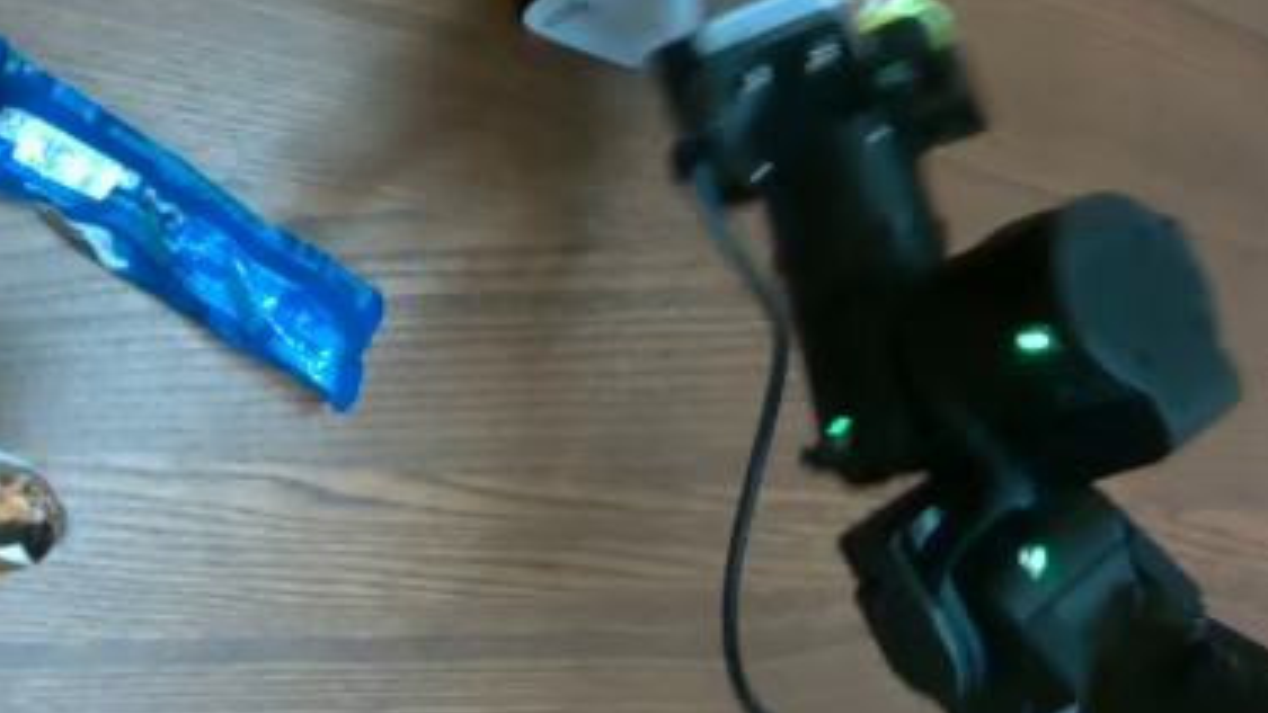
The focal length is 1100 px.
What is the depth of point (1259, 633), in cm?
82.4
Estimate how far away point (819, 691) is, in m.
0.611
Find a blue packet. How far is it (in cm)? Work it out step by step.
Position in the image: (25, 136)
Endpoints: (129, 279), (192, 171)
Size in the image = sqrt((192 - 129)^2 + (279 - 171)^2) = 125 px
Physical size: about 4.9 cm
Depth = focal length * physical size / size in the image = 1100 * 4.9 / 125 = 43.1 cm
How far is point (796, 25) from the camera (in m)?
0.322
